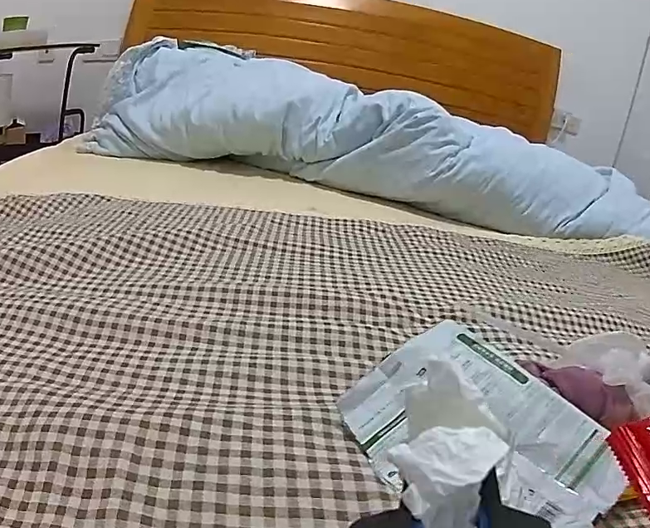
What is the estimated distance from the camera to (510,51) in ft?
6.29

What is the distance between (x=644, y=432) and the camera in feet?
0.56

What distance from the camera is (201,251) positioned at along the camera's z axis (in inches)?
24.13

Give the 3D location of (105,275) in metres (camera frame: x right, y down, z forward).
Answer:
(-0.239, 0.004, 0.516)

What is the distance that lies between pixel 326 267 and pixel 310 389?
0.889 ft

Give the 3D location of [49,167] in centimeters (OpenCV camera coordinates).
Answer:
(-63.1, -23.7, 102.3)

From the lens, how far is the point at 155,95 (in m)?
1.21

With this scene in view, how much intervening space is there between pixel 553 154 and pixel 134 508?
1.06m

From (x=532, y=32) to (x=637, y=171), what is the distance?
0.79 meters

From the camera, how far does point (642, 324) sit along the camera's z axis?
0.61 meters

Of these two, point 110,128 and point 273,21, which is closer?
point 110,128

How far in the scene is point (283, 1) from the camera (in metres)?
1.82

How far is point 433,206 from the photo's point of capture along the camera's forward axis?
1.00 m

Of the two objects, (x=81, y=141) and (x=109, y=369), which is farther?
(x=81, y=141)

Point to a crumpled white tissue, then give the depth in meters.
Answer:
(448, 496), 0.094 meters

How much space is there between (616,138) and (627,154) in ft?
0.36

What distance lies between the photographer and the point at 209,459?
0.27m

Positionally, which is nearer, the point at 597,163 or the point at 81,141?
the point at 81,141
